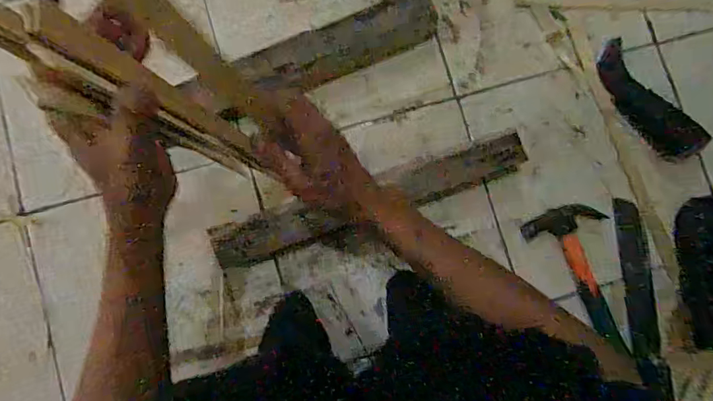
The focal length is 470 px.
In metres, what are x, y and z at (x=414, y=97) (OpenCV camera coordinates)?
(0.080, -0.140, 0.647)

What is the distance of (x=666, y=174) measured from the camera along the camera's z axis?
0.634 meters

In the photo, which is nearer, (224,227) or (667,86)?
(224,227)

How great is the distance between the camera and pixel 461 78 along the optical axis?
0.655m

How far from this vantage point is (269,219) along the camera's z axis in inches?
24.40

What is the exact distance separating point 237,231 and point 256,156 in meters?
0.100

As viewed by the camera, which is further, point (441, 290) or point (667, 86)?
point (667, 86)

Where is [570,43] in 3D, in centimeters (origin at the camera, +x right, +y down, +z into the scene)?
(29.7, -21.8, 65.9)

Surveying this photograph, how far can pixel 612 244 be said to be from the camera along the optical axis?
629 mm

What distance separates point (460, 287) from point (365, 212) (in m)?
0.157

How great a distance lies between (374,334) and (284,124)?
0.975ft

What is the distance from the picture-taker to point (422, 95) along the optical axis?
64.9cm

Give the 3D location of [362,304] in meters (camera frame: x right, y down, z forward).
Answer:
(0.008, 0.137, 0.623)

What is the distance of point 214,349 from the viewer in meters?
0.590

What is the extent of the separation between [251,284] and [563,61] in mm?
517

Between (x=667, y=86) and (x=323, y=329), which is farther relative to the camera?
(x=667, y=86)

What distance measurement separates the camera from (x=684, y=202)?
0.630 metres

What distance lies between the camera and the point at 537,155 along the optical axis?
64.0 cm

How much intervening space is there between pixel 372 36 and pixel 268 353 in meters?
0.433

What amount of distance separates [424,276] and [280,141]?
257mm

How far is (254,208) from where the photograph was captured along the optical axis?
61.7 cm
